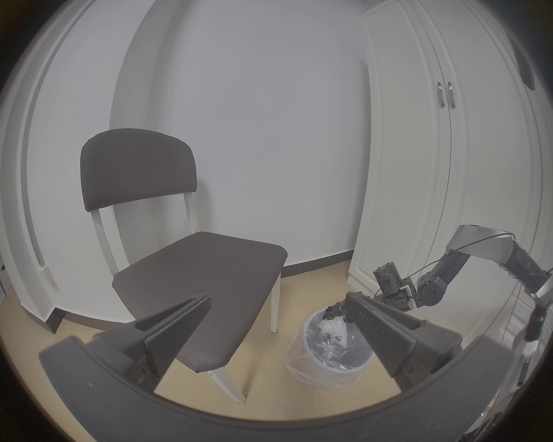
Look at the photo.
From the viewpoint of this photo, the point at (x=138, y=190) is 31.0 cm away.
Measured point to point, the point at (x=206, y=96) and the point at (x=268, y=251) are 70.9 cm apart.
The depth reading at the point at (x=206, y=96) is 50.5 cm.
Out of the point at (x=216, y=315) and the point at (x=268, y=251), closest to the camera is the point at (x=216, y=315).
